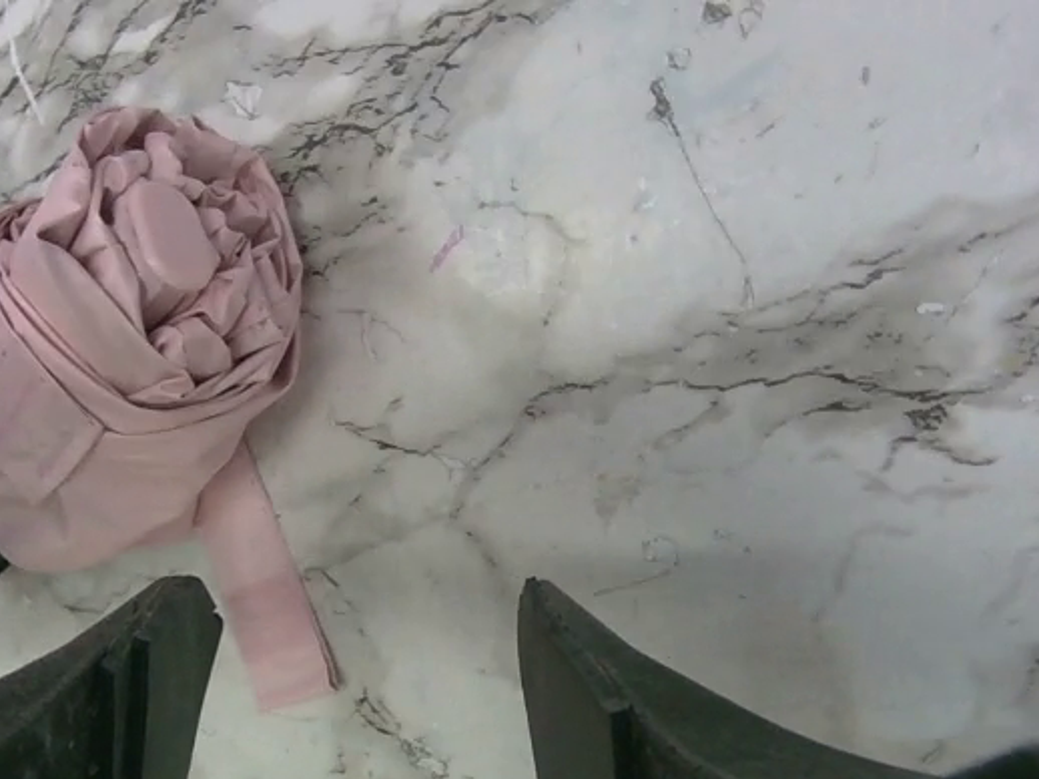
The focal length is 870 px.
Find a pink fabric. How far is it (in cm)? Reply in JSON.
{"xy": [105, 340], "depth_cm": 16.6}
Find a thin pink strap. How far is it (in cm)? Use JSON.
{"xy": [263, 597], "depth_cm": 22.9}
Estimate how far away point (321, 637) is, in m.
0.223
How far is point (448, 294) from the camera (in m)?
0.187
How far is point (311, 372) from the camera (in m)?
0.210
